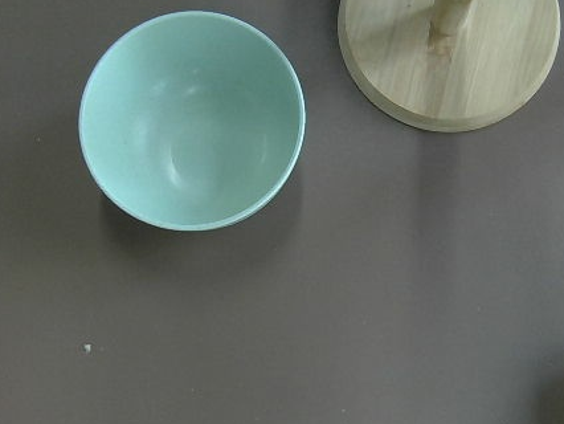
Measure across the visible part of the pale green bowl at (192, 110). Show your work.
Physical size: about 13.3 cm
Opposite edges: (80, 120), (303, 120)
Apparent size = 303 - 80 = 223 px
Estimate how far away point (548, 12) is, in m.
0.414
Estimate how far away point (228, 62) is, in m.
0.391
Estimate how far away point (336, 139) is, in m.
0.420
